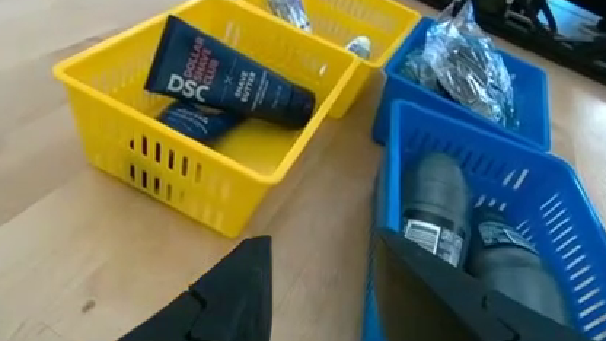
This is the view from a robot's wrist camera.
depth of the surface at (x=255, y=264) 86 mm.
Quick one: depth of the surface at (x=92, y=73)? 218 mm.
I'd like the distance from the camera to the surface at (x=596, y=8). 923 mm.
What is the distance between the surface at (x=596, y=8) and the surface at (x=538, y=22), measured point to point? 382 mm.
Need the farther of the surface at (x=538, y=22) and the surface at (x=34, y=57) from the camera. The surface at (x=538, y=22).
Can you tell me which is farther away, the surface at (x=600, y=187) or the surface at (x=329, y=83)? The surface at (x=600, y=187).
